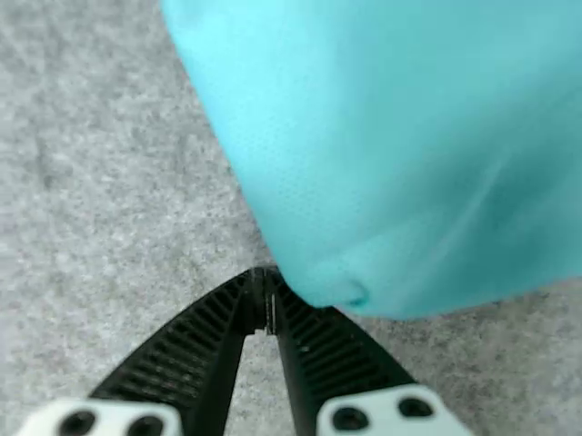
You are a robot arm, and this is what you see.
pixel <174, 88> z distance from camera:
4.3 inches
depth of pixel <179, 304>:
5.3 inches
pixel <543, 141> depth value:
4.0 inches
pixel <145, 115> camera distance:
4.4 inches
